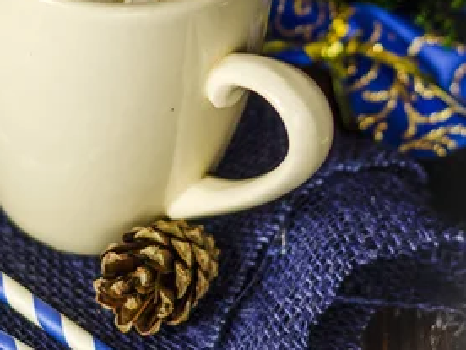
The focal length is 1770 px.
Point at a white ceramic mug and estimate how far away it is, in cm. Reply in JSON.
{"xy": [124, 65], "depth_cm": 44.3}
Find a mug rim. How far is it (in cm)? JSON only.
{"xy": [102, 5], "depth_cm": 43.6}
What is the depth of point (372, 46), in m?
0.566
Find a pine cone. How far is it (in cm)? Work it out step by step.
Location: (157, 274)
Edges: (107, 308), (211, 237)
Apparent size = √((211 − 107)² + (308 − 237)²) = 126 px
Physical size ≈ 3.4 cm
Distance from the camera = focal length × physical size ÷ apparent size = 1770 × 3.4 ÷ 126 = 47.8 cm
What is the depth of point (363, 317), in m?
0.486
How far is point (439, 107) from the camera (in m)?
0.551
